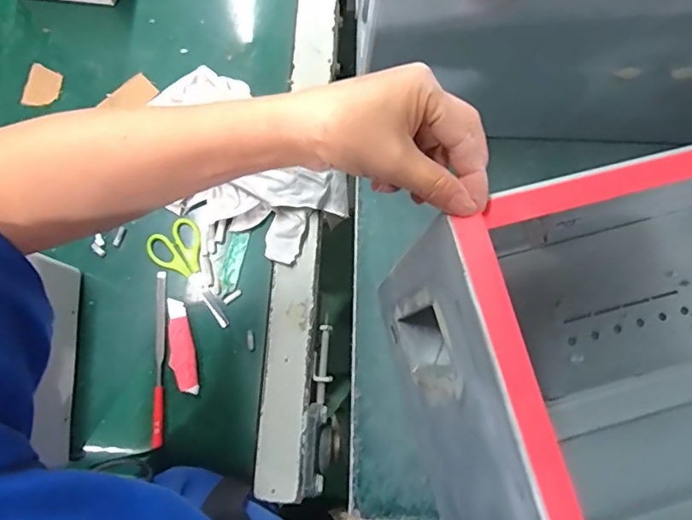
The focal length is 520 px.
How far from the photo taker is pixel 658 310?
60.4cm

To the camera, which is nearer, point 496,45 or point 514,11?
point 514,11

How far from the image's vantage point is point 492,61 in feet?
1.57

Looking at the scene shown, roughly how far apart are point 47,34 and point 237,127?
0.54 metres

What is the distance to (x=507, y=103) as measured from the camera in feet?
1.88

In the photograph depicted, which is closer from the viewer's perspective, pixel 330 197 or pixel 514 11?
pixel 514 11

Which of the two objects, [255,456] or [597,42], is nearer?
[597,42]

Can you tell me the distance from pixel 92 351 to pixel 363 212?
337mm

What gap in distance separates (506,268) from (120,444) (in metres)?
0.46

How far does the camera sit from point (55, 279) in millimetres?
516

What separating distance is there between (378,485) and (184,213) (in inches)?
14.32

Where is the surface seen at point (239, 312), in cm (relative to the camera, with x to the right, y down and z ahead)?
(-11.7, 5.7, 56.5)

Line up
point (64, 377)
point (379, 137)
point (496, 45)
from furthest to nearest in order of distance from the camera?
point (64, 377) → point (496, 45) → point (379, 137)

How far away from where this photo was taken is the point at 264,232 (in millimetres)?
582

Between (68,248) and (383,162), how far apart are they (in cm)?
46.2

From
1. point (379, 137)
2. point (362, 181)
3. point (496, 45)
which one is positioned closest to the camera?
point (379, 137)

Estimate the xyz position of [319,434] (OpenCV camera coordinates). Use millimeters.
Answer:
(-28, 185, 554)

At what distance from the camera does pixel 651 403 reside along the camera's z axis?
22.71 inches

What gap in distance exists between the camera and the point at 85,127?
255 mm

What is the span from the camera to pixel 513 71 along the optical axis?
501mm

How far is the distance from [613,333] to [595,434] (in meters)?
0.11

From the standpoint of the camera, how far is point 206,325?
0.56m

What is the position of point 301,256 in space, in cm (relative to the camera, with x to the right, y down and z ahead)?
(-5.0, -0.5, 57.3)
